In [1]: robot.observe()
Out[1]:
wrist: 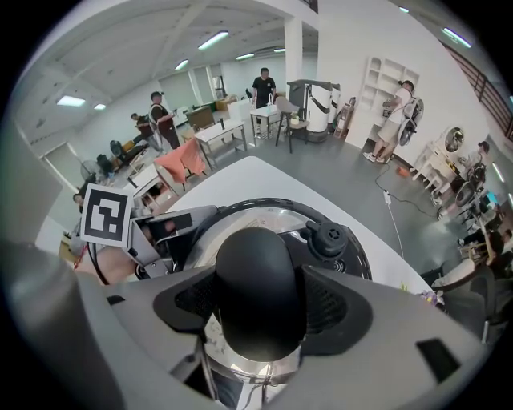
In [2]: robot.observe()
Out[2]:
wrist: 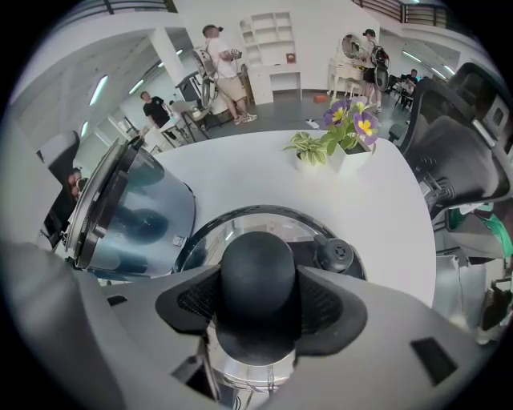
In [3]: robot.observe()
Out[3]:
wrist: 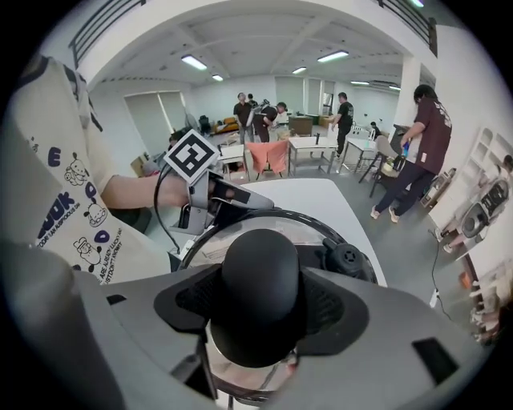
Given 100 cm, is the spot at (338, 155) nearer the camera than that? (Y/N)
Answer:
N
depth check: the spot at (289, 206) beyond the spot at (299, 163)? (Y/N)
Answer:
N
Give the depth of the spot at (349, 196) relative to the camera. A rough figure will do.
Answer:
155 cm.
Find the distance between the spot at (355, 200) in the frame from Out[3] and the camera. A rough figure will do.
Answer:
148 cm, roughly.
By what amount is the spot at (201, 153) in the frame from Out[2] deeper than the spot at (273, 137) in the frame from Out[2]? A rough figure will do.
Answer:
Around 5 cm, I think.
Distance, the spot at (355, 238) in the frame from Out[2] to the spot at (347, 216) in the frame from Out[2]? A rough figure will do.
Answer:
Approximately 4 cm.
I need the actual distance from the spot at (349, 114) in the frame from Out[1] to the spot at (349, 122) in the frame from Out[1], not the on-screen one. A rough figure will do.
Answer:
I'd say 25 cm.
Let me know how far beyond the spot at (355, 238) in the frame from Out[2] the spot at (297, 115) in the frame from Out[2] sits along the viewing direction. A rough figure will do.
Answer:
About 162 cm further away.
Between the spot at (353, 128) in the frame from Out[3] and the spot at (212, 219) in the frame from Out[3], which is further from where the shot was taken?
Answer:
The spot at (353, 128) in the frame from Out[3] is farther.
